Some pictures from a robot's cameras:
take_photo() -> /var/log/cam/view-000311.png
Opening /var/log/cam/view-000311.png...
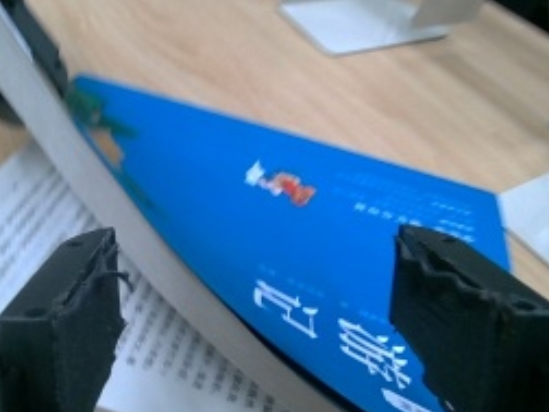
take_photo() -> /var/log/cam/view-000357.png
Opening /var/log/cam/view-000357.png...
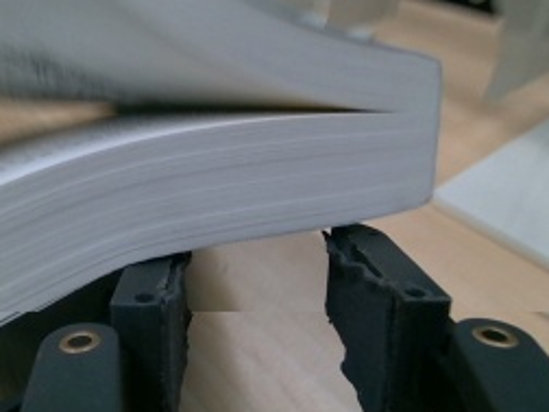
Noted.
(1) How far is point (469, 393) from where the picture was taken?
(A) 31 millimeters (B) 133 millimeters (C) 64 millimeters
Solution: (C) 64 millimeters
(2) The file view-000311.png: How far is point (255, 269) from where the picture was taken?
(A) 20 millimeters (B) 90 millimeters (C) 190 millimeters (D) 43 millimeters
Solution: (C) 190 millimeters
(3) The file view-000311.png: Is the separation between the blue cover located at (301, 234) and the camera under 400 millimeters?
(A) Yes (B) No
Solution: (A) Yes
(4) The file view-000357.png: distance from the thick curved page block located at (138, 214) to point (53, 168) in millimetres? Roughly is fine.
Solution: 18 millimeters
